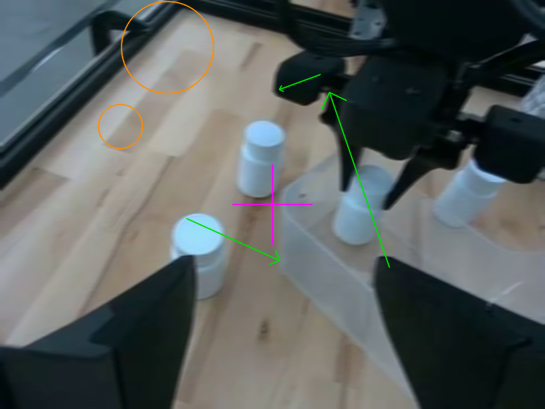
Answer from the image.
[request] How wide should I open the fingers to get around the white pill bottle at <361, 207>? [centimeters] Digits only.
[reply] 4.0
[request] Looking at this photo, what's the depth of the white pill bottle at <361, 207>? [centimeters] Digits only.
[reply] 34.0
